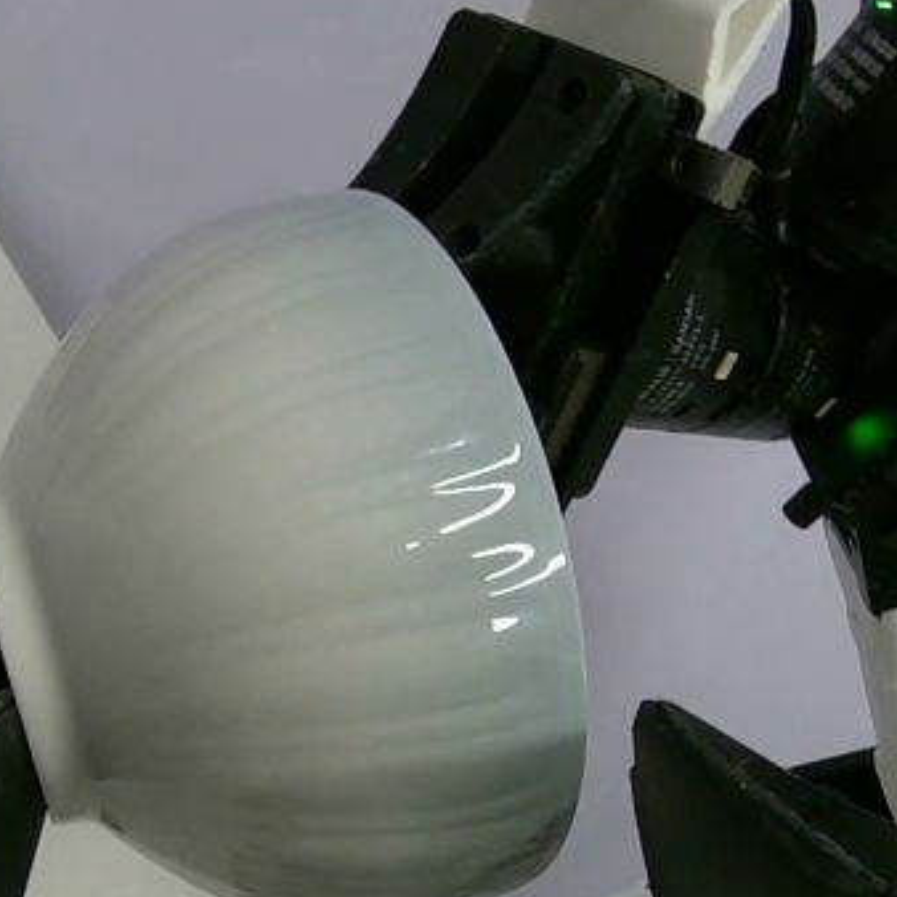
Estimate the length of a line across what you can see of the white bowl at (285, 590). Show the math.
Real span ≈ 7.1 cm
Edges: (7, 659), (552, 501)
Span in pixels = sqrt((552 - 7)^2 + (659 - 501)^2) = 567 px
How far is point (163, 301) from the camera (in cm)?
13.0
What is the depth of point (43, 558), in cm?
13.1
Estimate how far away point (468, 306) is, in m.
0.128
